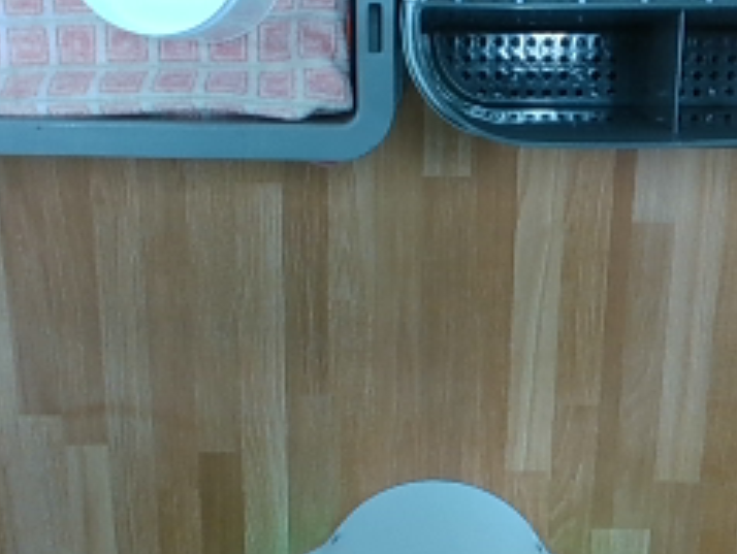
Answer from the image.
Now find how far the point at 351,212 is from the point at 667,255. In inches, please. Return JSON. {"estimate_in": 7.2}
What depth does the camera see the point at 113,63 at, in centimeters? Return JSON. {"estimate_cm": 42.7}
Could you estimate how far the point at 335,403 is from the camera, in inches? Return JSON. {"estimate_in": 22.9}
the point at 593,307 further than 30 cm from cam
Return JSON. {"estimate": true}
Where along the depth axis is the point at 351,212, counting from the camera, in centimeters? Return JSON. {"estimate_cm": 54.5}
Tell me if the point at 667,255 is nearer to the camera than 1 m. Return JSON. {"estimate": true}
